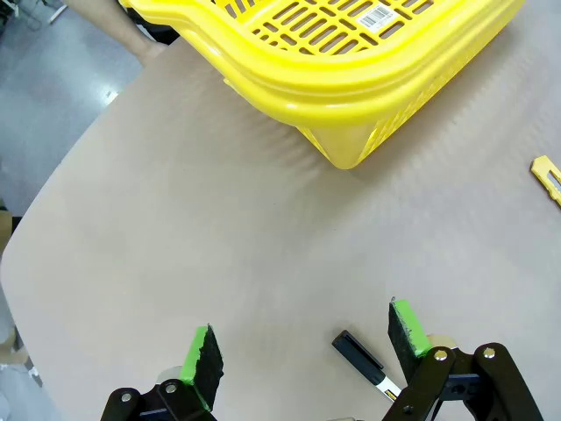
Query: At what distance from the camera does pixel (219, 135) appear?
Result: About 10.9 inches.
Query: Need depth of the basket at (351, 71) from the camera.
Result: About 5.3 inches.
Query: Which one is closer to the lens, pixel (195, 199) or pixel (33, 186), in this image?
Result: Pixel (195, 199).
